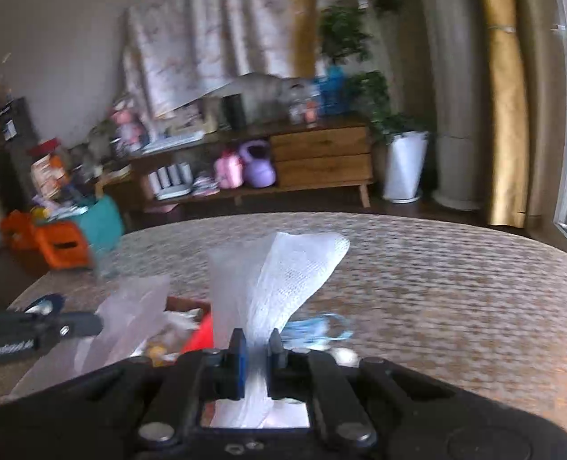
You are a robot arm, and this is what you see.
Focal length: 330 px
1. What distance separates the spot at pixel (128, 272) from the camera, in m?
0.67 m
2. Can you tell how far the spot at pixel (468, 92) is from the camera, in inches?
52 in
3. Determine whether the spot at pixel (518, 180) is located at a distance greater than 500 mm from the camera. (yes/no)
yes
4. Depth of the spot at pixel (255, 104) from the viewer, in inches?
77 in
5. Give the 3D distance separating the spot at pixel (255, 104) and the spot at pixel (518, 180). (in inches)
60 in
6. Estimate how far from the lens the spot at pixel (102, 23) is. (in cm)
170 cm
